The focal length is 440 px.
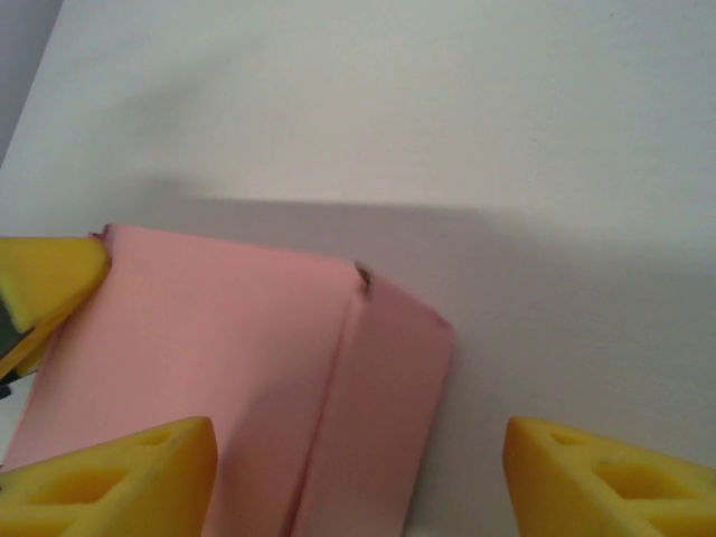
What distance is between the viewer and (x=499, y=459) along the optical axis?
104 mm

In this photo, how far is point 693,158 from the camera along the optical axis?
0.314ft

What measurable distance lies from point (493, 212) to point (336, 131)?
0.076 metres

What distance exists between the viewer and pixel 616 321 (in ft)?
0.317

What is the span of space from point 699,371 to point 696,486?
0.031 meters

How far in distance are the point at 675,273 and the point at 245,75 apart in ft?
0.669

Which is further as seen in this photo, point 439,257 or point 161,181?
point 161,181

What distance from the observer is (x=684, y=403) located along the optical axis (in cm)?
8.6

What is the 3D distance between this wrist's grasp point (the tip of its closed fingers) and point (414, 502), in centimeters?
3.6

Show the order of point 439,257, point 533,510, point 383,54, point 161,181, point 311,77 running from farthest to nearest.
point 161,181, point 311,77, point 383,54, point 439,257, point 533,510

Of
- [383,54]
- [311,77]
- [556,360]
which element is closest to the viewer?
[556,360]

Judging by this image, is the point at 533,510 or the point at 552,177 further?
the point at 552,177

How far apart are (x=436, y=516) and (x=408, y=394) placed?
0.035 meters

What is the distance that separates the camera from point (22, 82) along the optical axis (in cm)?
55.2

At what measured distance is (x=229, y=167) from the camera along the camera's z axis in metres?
0.207

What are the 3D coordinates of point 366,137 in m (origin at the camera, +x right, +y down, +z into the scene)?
(0.002, -0.047, 0.157)

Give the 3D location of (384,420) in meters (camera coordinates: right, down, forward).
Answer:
(0.005, 0.033, 0.095)

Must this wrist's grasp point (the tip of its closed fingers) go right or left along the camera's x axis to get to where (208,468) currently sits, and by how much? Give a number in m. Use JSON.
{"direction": "left", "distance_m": 0.032}

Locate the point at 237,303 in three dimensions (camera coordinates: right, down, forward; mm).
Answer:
(-30, 9, 106)

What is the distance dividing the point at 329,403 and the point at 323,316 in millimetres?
17

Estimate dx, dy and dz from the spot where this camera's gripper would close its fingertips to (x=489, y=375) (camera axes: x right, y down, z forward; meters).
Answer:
(0.032, -0.008, 0.017)

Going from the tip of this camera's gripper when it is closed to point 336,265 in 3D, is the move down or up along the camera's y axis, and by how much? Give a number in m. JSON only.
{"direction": "up", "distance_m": 0.036}

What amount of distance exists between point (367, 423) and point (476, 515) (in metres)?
0.040

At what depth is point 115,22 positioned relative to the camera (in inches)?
14.70

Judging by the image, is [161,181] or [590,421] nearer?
[590,421]

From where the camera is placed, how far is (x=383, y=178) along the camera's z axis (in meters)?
0.148

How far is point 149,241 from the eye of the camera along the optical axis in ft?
0.488
